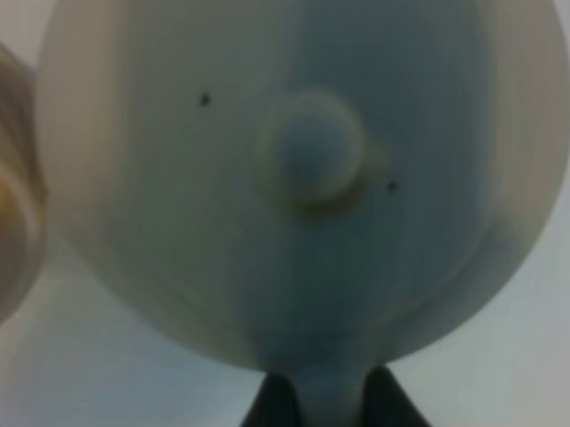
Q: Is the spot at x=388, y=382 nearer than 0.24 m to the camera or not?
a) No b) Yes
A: b) Yes
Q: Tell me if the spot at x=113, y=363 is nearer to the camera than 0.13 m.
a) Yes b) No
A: b) No
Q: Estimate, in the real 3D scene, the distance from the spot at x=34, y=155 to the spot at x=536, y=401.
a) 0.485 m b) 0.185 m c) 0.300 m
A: c) 0.300 m
